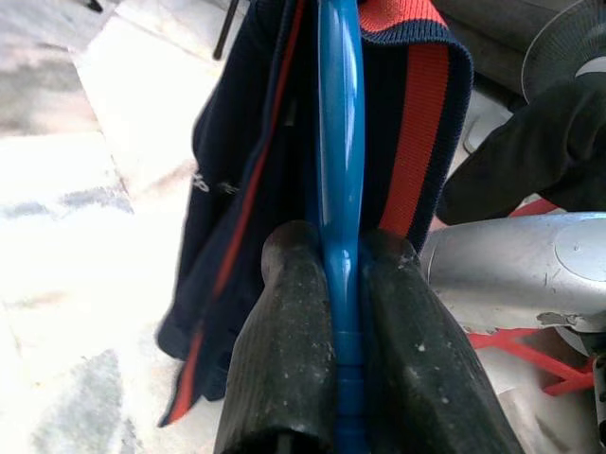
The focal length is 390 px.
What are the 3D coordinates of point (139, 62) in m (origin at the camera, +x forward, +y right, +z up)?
(1.069, -0.470, 0.464)

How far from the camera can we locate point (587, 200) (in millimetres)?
619

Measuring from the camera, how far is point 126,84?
1025mm

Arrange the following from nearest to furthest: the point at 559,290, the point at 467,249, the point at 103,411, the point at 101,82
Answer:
the point at 559,290 → the point at 467,249 → the point at 103,411 → the point at 101,82

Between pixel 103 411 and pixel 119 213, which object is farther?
pixel 119 213

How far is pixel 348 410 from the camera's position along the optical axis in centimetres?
6.7

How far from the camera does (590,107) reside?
548mm

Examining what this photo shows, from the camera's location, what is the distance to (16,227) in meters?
0.792

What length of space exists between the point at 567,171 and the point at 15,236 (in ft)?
3.411

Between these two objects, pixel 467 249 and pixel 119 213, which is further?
pixel 119 213

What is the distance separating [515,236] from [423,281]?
0.884ft

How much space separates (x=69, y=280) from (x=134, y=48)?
69.6 cm

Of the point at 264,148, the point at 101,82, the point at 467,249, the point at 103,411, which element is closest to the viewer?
the point at 264,148

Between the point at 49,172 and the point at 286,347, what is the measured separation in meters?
1.004

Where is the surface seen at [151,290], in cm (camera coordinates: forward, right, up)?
(81.6, -33.0, -13.6)

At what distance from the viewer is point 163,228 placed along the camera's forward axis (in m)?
0.883

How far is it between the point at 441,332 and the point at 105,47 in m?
1.267

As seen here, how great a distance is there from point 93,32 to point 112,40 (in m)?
0.054

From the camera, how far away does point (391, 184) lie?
0.355 feet

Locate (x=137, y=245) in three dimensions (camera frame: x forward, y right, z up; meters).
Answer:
(0.849, -0.376, -0.040)

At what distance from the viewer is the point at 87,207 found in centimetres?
85.3

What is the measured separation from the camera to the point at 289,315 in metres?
0.062

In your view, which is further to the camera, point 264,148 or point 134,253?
point 134,253
